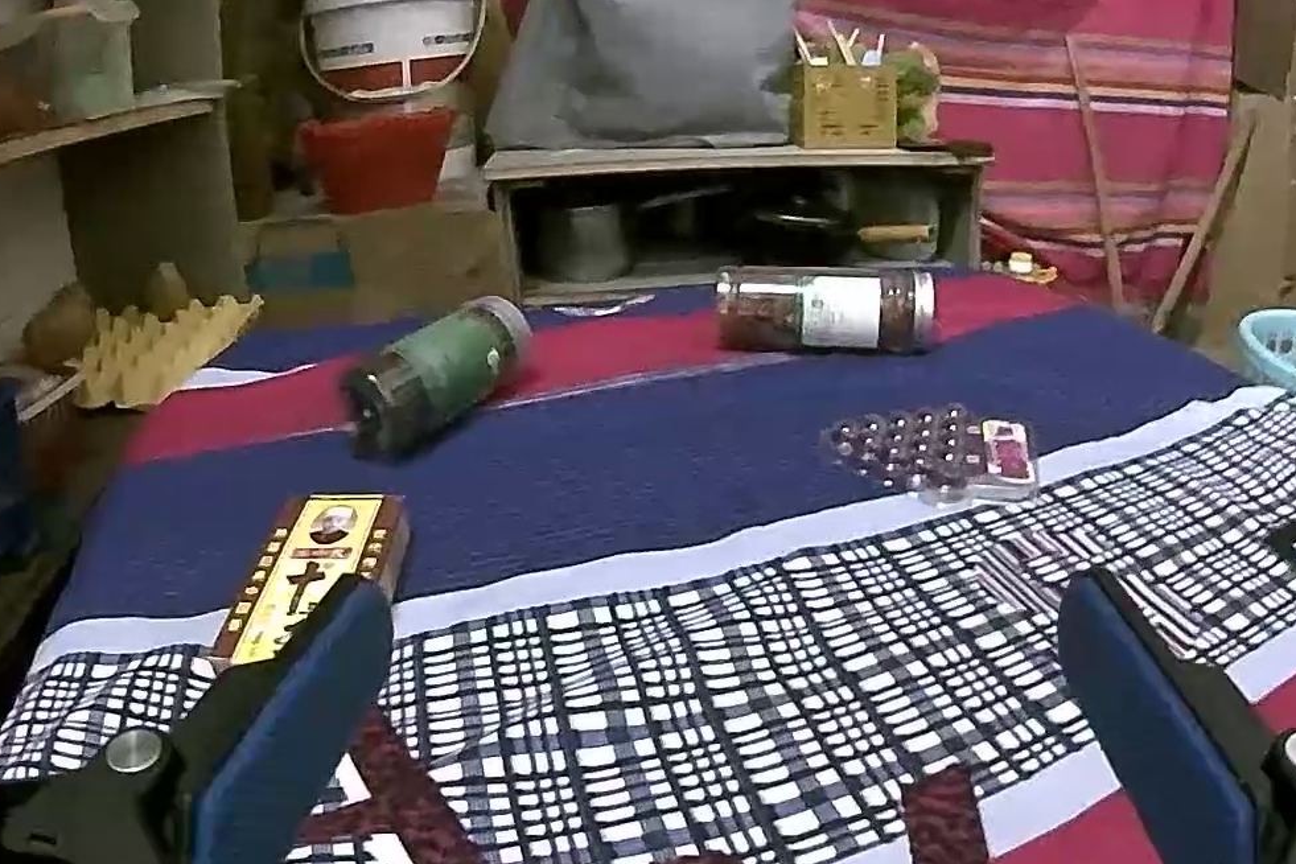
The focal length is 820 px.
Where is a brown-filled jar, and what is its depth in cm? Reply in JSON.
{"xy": [768, 308], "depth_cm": 55.8}
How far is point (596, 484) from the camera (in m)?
0.408
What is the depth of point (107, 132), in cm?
58.8
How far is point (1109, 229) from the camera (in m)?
1.737
